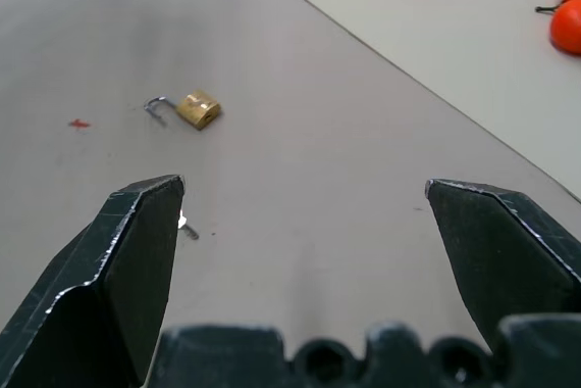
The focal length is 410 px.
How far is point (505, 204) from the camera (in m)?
0.073
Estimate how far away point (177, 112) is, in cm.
27.7
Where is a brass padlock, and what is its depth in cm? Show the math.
Location: (199, 108)
Edges: (186, 95), (211, 121)
Size in the image = √((211 − 186)² + (121 − 95)²) = 36 px
Actual size ≈ 2.5 cm
Depth = focal length × actual size ÷ size in the image = 410 × 2.5 ÷ 36 = 28.5 cm
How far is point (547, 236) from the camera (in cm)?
6.5
